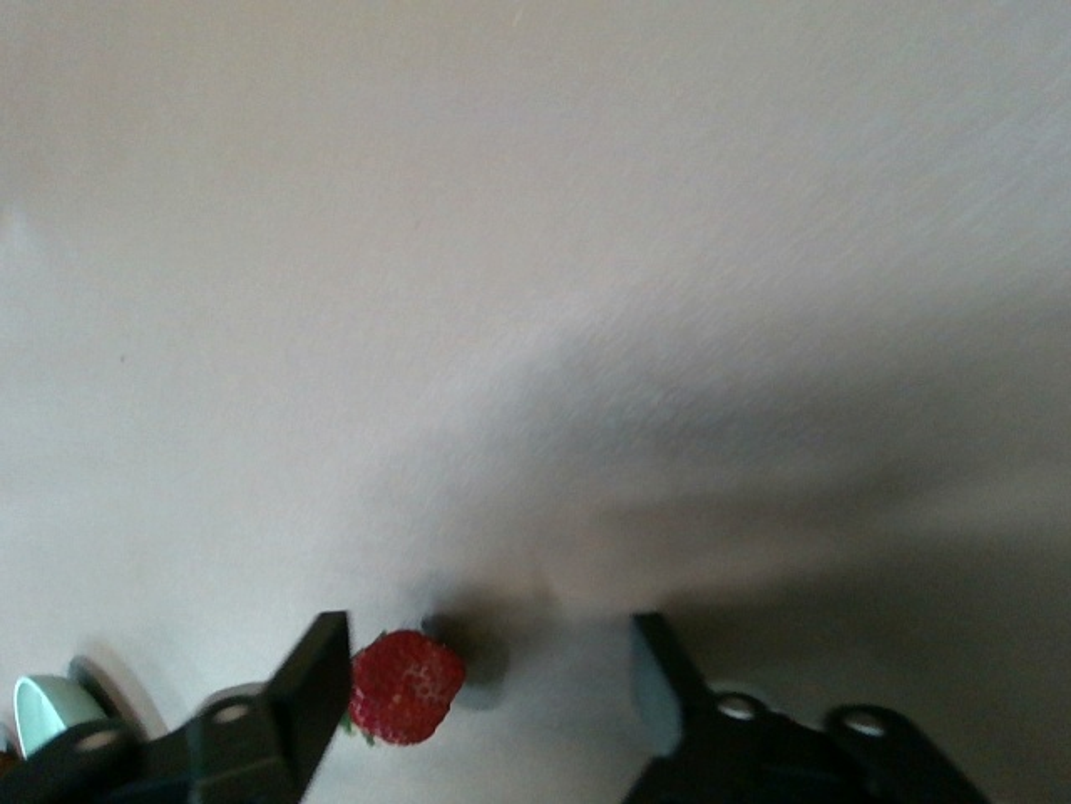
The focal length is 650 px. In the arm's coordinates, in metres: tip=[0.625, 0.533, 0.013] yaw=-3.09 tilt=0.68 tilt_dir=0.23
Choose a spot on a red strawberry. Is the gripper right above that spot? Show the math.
Red strawberry: pixel (407, 677)
Where the gripper would land: (530, 616)
Error right in the picture ≈ -0.020 m
Error up in the picture ≈ -0.012 m
Picture right, in the arm's axes = (cos(yaw), sin(yaw)) = (cos(-3.09), sin(-3.09)) = (-0.999, -0.052)
Picture up, in the arm's axes = (-sin(yaw), cos(yaw)) = (0.052, -0.999)
Move = error right * picture right + error up * picture up = -0.020 * (-0.999, -0.052) + (-0.012) * (0.052, -0.999) = (0.019, 0.013) m
New position = tip + move = (0.625, 0.533) + (0.019, 0.013) = (0.644, 0.546) m
Distance to move = sqrt(0.019^2 + 0.013^2) = 0.023 m
Lined up (within 0.02 m)? 0.023 >= 0.02, so no
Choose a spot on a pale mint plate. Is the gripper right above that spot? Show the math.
Pale mint plate: pixel (54, 704)
Where the gripper would land: (530, 616)
Error right in the picture ≈ -0.340 m
Error up in the picture ≈ -0.165 m
Picture right, in the arm's axes = (cos(yaw), sin(yaw)) = (cos(-3.09), sin(-3.09)) = (-0.999, -0.052)
Picture up, in the arm's axes = (-sin(yaw), cos(yaw)) = (0.052, -0.999)
Move = error right * picture right + error up * picture up = -0.340 * (-0.999, -0.052) + (-0.165) * (0.052, -0.999) = (0.331, 0.183) m
New position = tip + move = (0.625, 0.533) + (0.331, 0.183) = (0.956, 0.716) m
Distance to move = sqrt(0.331^2 + 0.183^2) = 0.378 m
Lined up (within 0.02 m)? 0.378 >= 0.02, so no
